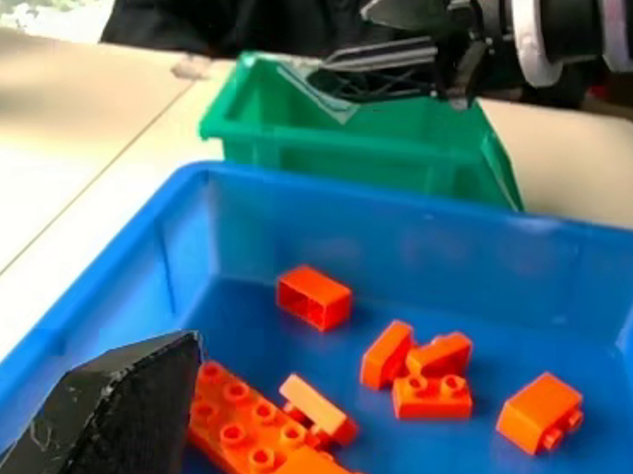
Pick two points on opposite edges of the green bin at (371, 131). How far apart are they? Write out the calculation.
Physical span: about 16.6 cm
Edges: (213, 103), (506, 156)
Span in pixels = sqrt((506 - 213)^2 + (156 - 103)^2) = 298 px
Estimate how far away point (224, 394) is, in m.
0.26
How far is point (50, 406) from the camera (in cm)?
7.0
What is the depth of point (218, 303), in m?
0.32
